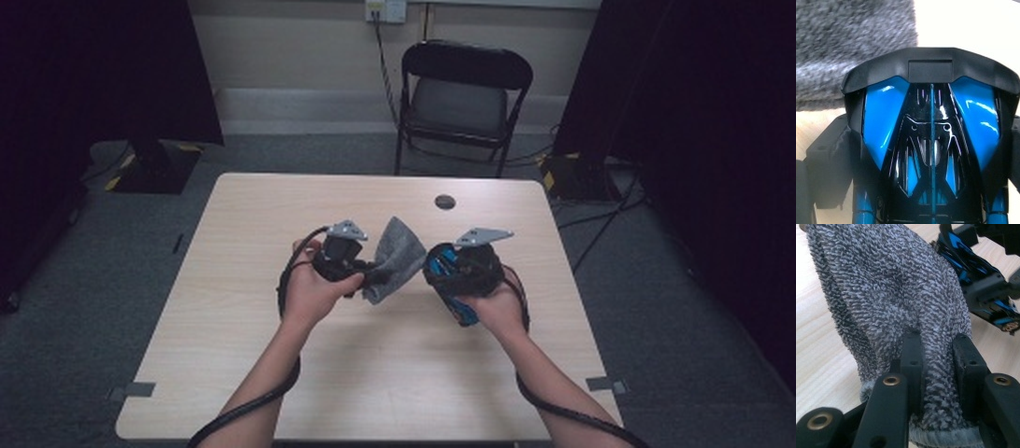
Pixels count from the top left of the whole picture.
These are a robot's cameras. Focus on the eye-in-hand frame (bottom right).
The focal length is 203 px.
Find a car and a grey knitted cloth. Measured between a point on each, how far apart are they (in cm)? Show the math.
Car: at (971, 265), depth ~ 17.1 cm
Grey knitted cloth: at (890, 284), depth ~ 11.1 cm
Gap in the image plane ~ 6.9 cm
Depth gap = 17.1 - 11.1 = 6.0 cm
Total distance = sqrt(gap in the image plane**2 + depth gap**2) = sqrt(6.9**2 + 6.0**2) = 9.1 cm
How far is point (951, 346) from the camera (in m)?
0.095
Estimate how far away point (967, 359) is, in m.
0.078
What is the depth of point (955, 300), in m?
0.111
